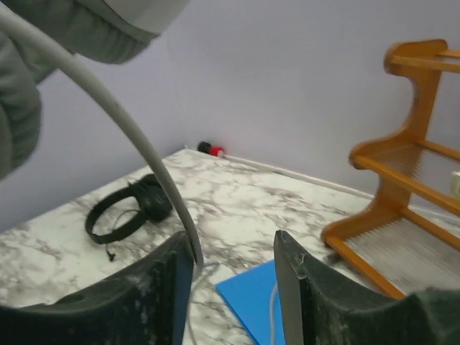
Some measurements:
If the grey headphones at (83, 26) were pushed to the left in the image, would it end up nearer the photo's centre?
no
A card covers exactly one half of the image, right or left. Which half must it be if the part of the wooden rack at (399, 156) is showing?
left
